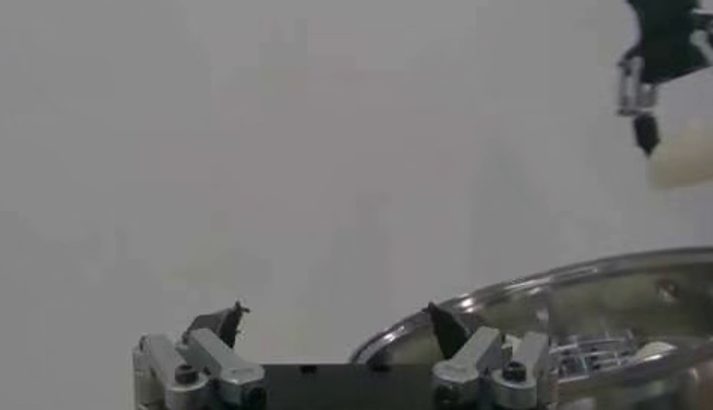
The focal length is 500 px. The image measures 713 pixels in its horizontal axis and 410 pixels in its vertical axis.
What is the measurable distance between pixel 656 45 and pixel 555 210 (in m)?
0.296

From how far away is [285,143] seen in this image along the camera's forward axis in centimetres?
64.1

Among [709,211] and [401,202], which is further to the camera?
[709,211]

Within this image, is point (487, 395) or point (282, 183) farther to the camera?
point (282, 183)

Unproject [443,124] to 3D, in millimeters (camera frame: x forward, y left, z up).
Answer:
(695, -118, 111)

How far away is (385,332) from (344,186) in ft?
0.826

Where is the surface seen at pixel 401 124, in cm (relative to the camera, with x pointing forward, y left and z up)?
(68.1, -5.9, 10.9)

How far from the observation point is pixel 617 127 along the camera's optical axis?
0.761 m

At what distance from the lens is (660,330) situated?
0.442m

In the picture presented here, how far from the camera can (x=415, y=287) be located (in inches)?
26.27

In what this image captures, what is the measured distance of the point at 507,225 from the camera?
704 millimetres

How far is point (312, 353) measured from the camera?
2.073 feet

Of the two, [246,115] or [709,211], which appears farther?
[709,211]

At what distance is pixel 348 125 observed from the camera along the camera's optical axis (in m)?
0.663

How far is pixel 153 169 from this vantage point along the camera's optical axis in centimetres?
59.9

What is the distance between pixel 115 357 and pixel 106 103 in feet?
1.028

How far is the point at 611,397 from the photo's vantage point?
0.232 m

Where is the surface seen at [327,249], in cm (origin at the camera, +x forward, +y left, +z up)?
(64.5, 3.9, -5.8)

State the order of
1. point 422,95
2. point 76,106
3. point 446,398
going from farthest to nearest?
point 422,95 > point 76,106 > point 446,398

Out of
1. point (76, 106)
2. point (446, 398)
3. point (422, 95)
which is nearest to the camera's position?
point (446, 398)

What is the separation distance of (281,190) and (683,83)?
640 millimetres

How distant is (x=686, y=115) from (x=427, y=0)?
0.437 meters

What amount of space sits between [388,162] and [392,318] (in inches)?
8.14
